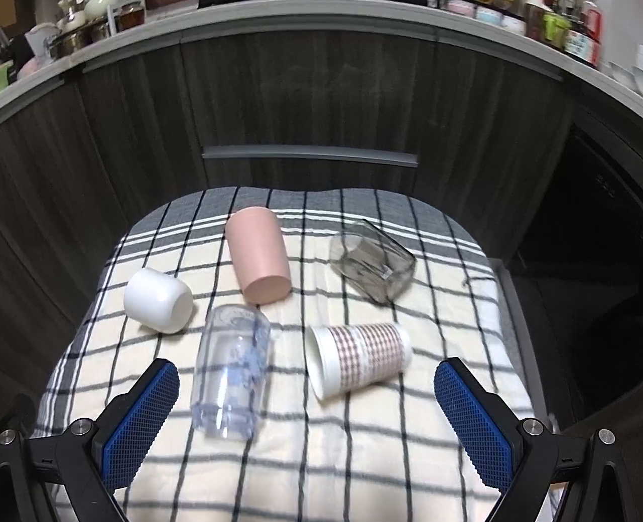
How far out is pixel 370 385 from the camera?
29.6cm

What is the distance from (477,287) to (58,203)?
98.9 cm

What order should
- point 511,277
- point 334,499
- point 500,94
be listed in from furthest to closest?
point 511,277
point 500,94
point 334,499

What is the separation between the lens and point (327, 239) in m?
0.443

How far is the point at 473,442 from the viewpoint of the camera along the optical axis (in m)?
0.077

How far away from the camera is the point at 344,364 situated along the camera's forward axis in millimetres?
252

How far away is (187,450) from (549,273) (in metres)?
0.888

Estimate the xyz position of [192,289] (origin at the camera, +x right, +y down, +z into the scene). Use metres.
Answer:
(-0.167, 0.036, 0.376)

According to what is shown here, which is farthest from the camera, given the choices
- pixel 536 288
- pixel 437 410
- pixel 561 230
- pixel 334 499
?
pixel 536 288

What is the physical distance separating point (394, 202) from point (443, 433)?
36.8 centimetres

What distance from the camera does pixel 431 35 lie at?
1.659 ft

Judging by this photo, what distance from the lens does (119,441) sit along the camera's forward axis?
61mm

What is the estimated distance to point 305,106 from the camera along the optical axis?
26.35 inches

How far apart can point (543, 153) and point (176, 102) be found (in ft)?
3.236

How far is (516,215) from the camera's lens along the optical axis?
0.818 metres

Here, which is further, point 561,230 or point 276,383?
point 561,230

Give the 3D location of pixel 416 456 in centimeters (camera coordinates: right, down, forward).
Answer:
(9.3, 18.3, 24.1)

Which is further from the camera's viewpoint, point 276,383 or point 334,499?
point 276,383

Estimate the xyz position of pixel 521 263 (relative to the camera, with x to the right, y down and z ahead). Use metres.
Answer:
(0.637, 0.003, 0.839)

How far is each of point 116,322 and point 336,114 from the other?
629 millimetres

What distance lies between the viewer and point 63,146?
59.9cm

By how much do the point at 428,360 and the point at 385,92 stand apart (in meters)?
0.585

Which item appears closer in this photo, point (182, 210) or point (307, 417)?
point (307, 417)
